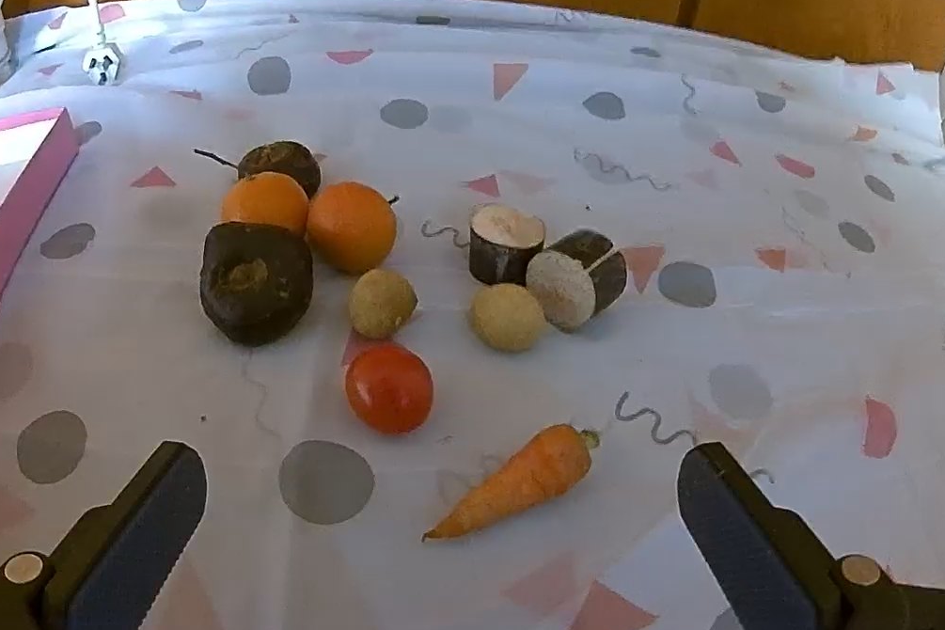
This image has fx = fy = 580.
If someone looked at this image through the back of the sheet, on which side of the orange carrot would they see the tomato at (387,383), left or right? right
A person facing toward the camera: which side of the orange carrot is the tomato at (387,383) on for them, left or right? right
